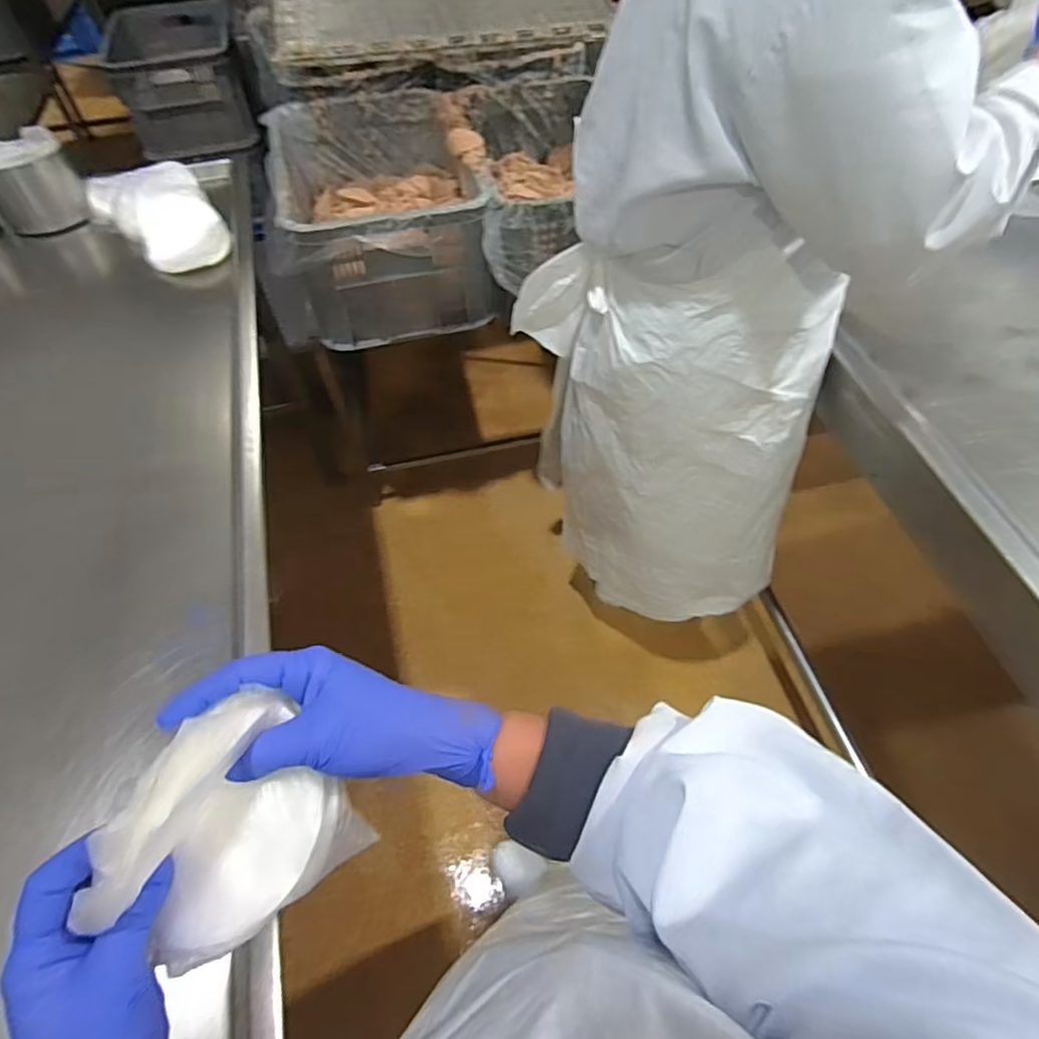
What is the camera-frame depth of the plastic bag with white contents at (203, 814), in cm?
28.6
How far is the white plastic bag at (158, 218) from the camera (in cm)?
106.1
